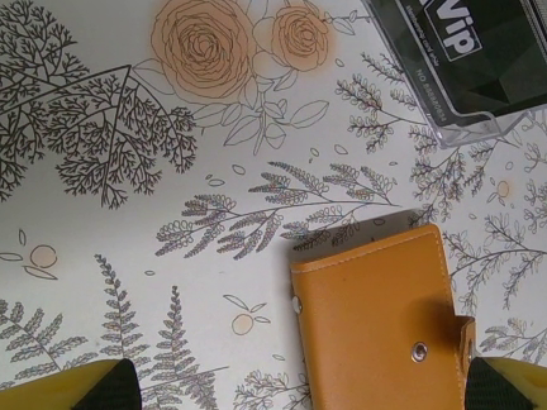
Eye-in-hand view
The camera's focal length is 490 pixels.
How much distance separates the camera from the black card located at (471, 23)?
Approximately 19.5 centimetres
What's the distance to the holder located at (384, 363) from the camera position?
Approximately 20.1 centimetres
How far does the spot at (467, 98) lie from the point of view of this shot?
Approximately 21.4 centimetres
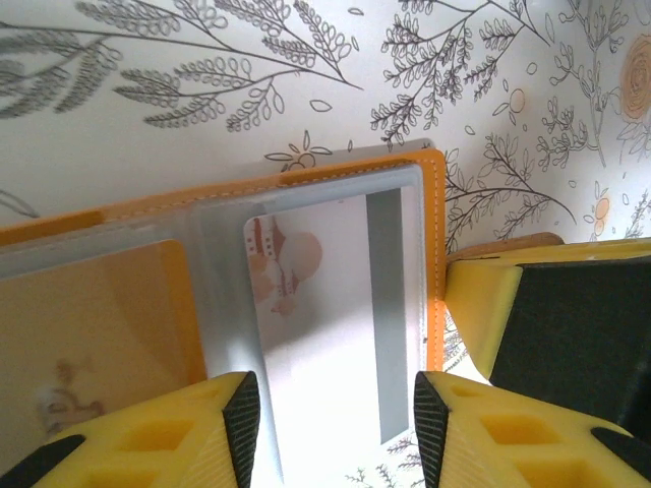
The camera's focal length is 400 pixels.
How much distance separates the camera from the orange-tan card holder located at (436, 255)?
Approximately 13.6 centimetres
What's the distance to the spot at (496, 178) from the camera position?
Approximately 15.3 centimetres
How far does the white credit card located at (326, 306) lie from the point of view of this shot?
Approximately 10.9 centimetres
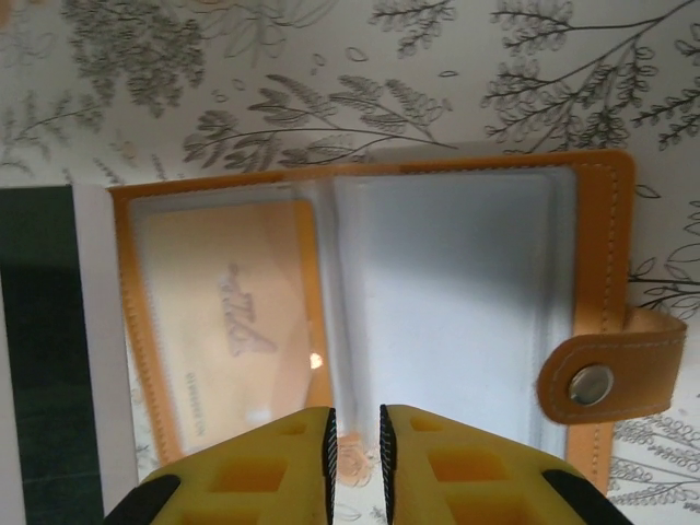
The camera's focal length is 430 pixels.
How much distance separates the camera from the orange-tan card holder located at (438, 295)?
Approximately 12.6 centimetres
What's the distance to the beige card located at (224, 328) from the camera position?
Approximately 14.4 centimetres
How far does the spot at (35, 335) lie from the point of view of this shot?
Approximately 7.2 centimetres
